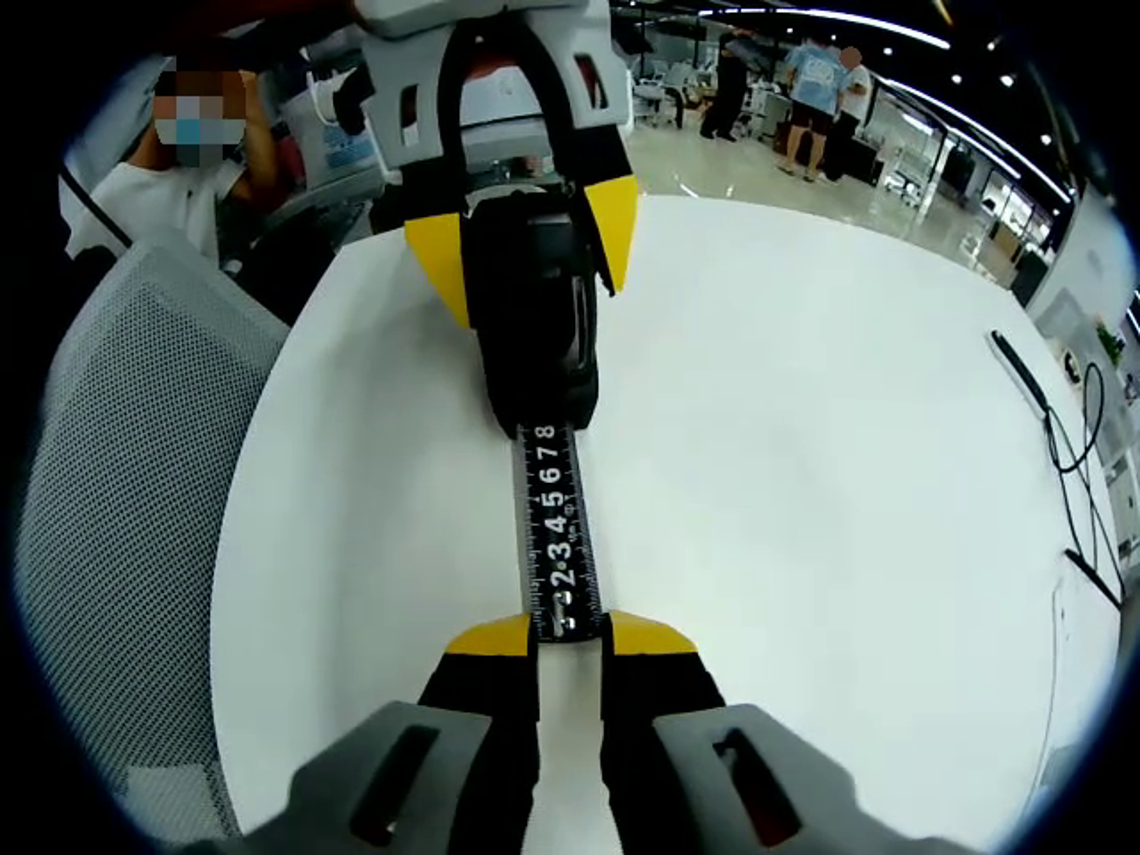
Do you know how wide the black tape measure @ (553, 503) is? 2.2 centimeters
